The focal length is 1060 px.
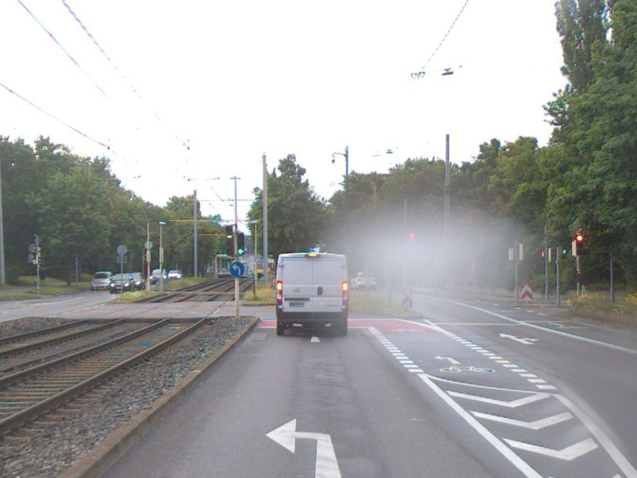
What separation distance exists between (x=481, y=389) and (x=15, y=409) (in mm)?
6599

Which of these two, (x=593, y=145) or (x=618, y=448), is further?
(x=593, y=145)

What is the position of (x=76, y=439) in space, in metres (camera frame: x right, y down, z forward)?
(-2.23, 1.77, 9.74)

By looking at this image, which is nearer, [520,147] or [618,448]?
[618,448]

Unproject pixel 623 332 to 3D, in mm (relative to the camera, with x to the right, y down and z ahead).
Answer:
(8984, 2623, 30849)

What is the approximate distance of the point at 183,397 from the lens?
13822 mm

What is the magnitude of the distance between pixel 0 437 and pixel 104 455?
3369mm

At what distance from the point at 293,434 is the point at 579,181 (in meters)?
29.8

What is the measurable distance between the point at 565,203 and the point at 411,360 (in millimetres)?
20160

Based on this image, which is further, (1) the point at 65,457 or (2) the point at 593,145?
(2) the point at 593,145

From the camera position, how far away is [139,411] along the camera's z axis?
11422 mm

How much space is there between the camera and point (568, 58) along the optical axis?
222 ft

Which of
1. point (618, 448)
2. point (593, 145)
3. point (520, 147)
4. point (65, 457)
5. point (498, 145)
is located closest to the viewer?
point (65, 457)

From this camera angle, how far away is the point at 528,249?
65.7 meters

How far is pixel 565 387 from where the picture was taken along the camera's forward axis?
15649 mm

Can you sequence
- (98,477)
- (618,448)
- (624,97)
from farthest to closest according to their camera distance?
(624,97) → (618,448) → (98,477)

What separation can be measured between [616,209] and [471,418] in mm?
27128

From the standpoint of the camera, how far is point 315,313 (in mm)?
28991

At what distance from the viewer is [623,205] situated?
3718cm

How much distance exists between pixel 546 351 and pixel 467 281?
56.6 m

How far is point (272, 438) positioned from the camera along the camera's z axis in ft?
33.8

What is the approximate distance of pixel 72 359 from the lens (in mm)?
22959

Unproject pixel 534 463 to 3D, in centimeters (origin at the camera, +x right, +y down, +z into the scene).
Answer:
(185, 183, 894)
